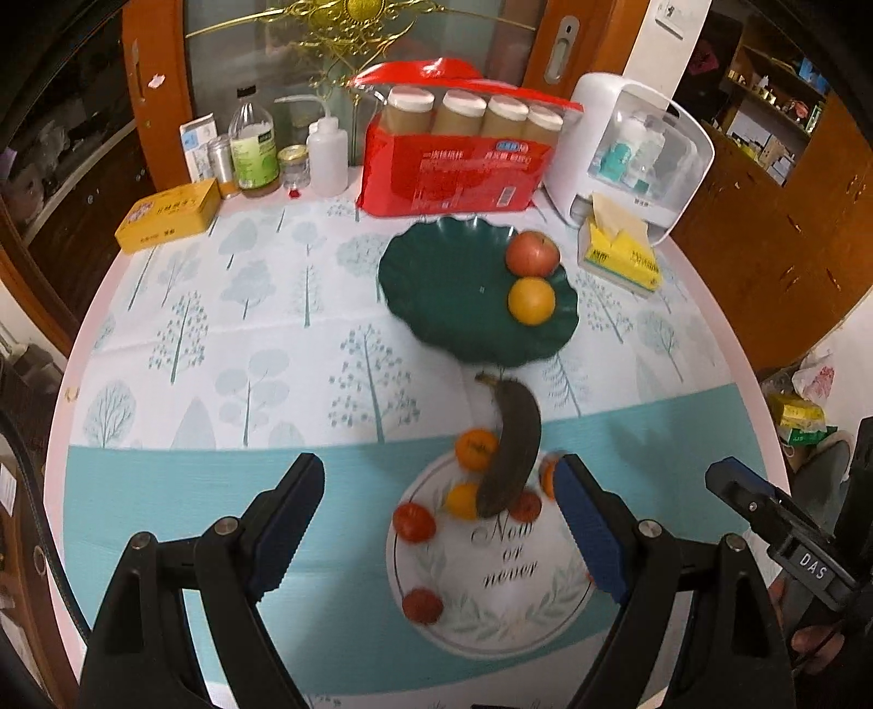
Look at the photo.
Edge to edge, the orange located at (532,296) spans 5.4 cm.
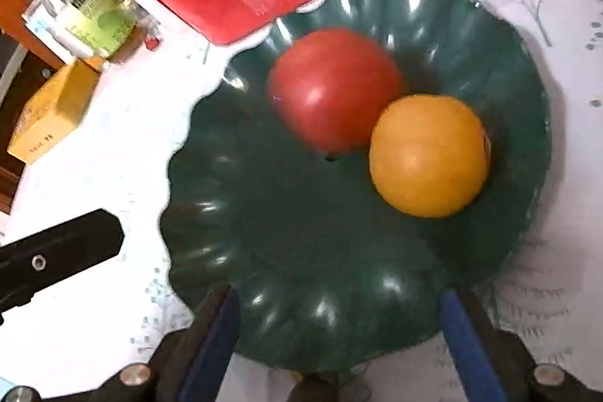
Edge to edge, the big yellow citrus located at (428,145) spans 5.3 cm.
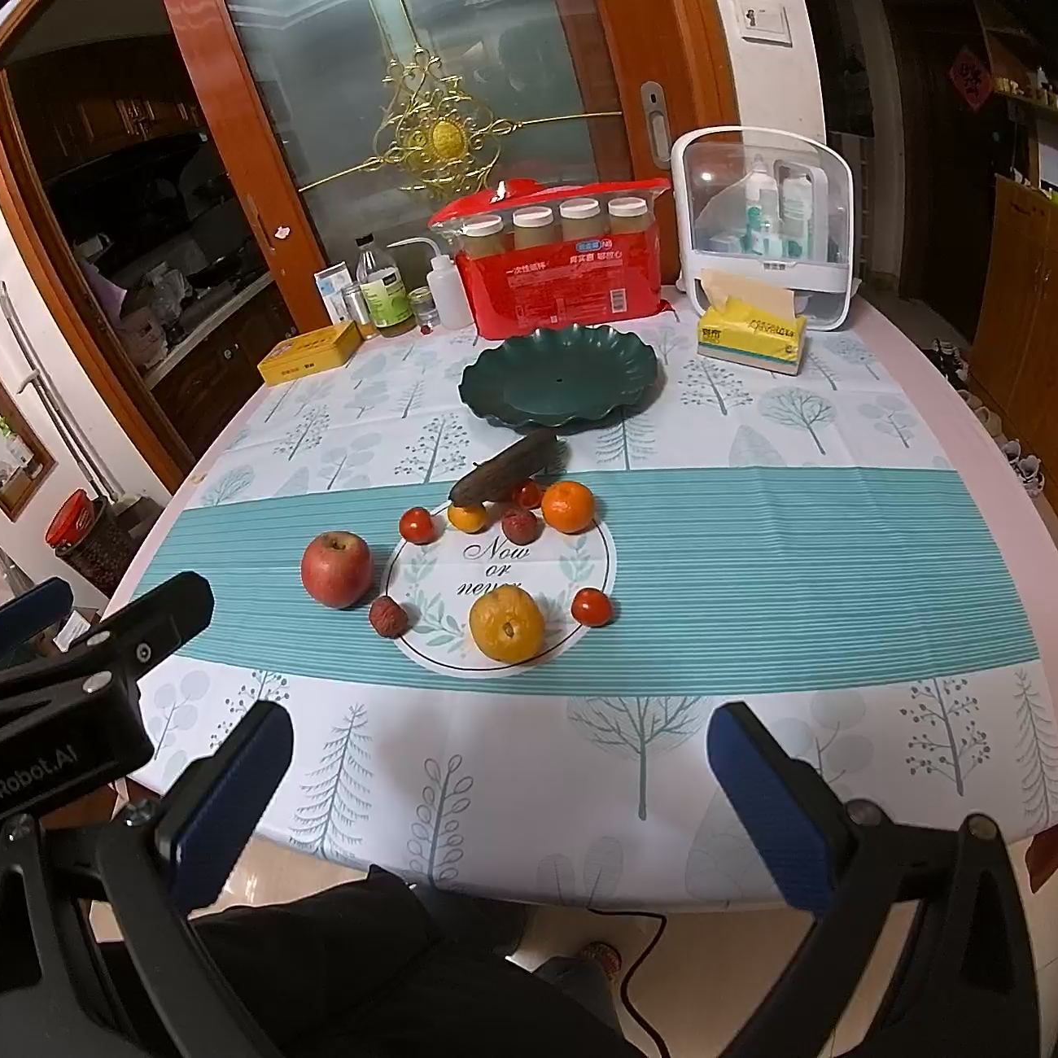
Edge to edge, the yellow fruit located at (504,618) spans 5.0 cm.
